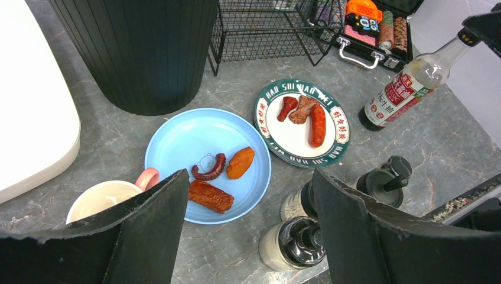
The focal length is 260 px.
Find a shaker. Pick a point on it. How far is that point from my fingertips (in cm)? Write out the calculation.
Where the fingertips would meet: at (251, 174), depth ≈ 14.9 cm
Shaker: at (295, 242), depth ≈ 29.7 cm
Ahead = object depth − fingertip depth = 29.7 − 14.9 = 14.8 cm
Right of the fingertips ≈ 5.0 cm
Down from the fingertips ≈ 9.7 cm
Distance = √(ahead² + right² + down²) = √(14.8² + 5.0² + 9.7²) = 18.4 cm
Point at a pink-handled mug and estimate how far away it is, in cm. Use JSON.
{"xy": [106, 198], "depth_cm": 29.6}
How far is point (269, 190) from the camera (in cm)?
43.9
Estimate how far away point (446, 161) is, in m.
0.576
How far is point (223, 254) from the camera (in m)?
0.376
